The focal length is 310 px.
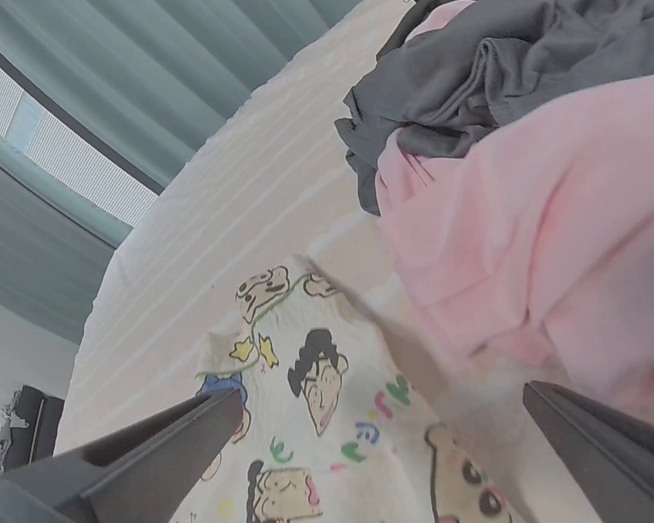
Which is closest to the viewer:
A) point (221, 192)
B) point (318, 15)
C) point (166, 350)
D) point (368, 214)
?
point (368, 214)

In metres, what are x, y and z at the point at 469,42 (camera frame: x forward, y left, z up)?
(0.124, -0.070, 0.111)

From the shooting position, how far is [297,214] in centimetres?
29.7

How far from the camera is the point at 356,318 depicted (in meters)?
0.171

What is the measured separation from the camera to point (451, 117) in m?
0.157

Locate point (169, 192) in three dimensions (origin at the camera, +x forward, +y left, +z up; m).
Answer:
(0.962, 0.519, 0.216)

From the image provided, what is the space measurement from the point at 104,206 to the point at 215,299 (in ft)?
5.234

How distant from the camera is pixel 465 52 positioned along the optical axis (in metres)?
0.128

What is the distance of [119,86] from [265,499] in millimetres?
1498

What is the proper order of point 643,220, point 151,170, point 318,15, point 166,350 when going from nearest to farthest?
point 643,220 → point 166,350 → point 318,15 → point 151,170

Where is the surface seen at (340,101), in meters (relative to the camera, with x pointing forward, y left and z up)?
(0.380, -0.013, 0.211)

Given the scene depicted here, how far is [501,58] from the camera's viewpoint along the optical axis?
116 mm

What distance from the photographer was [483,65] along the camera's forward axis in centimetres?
12.5

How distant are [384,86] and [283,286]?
0.535 feet

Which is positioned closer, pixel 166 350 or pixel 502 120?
pixel 502 120

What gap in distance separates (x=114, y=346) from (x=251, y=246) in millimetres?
454

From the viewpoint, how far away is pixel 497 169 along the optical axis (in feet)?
0.355

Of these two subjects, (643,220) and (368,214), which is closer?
(643,220)

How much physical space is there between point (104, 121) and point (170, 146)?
327 mm

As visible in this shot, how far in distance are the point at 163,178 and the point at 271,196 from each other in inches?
51.45

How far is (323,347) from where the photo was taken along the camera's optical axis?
0.169 meters

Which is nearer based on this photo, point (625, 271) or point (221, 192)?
point (625, 271)

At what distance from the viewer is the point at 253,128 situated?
0.621 m
